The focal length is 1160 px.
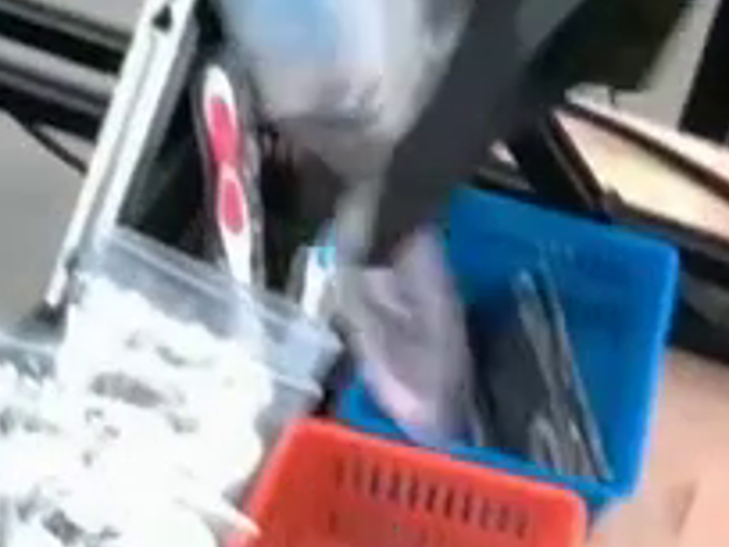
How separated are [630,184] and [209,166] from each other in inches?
9.22

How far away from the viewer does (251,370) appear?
42.6 cm

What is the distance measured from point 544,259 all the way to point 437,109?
36.5 cm

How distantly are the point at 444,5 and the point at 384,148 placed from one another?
22 millimetres

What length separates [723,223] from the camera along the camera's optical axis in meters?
0.618

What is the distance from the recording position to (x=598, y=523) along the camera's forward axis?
0.471m

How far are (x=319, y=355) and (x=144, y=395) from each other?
6.4 cm

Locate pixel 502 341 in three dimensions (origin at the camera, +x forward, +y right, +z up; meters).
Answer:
(0.508, 0.061, -0.030)

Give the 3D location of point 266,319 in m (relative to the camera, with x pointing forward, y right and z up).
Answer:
(0.432, -0.034, -0.018)

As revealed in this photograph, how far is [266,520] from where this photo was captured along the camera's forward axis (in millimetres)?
401

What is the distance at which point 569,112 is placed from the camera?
680 mm

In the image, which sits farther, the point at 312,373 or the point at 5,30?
the point at 5,30

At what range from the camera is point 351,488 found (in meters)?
0.433

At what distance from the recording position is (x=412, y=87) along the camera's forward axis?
0.171m

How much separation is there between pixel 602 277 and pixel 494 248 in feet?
0.167

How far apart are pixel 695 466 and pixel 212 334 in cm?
22.0

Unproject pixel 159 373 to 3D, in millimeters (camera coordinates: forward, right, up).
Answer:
(417, -69, -36)

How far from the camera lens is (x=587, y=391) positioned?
0.500m

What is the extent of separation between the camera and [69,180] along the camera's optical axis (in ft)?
6.203
